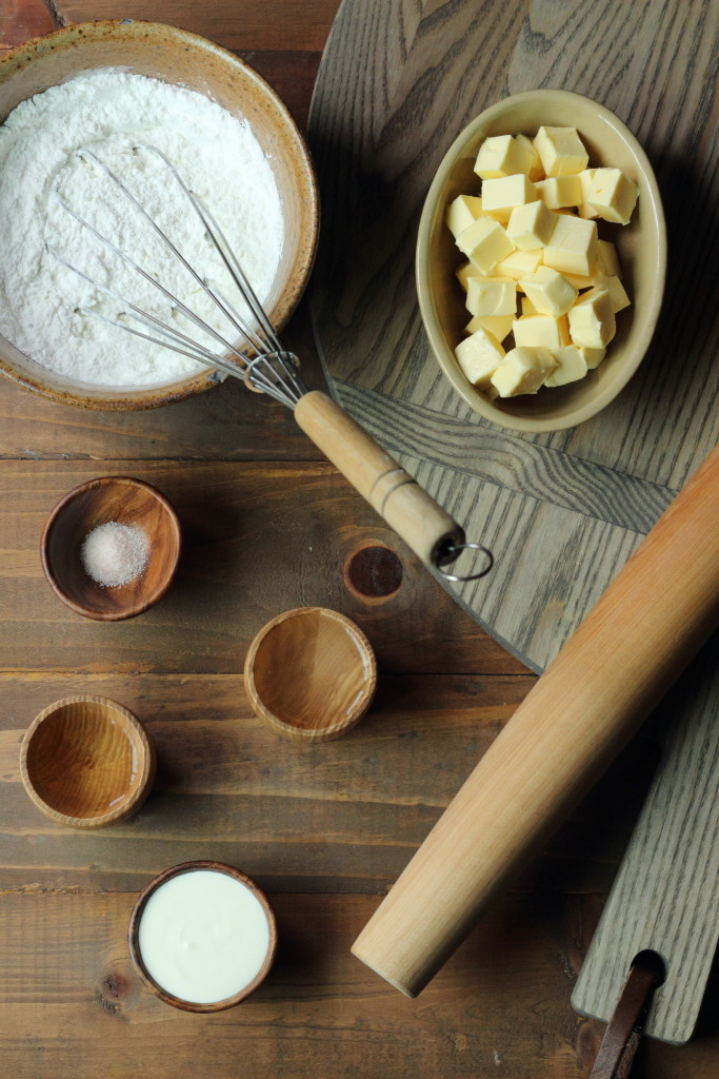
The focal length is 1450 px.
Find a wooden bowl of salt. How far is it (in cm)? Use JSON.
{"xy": [111, 547], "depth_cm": 68.7}
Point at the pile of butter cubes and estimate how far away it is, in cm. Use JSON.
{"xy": [539, 261], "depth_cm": 60.9}
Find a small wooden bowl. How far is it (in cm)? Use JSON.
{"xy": [137, 929], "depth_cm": 65.7}
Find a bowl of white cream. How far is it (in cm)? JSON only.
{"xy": [203, 936], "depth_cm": 65.9}
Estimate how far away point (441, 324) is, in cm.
61.9
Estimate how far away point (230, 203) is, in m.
0.667
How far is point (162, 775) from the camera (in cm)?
69.2
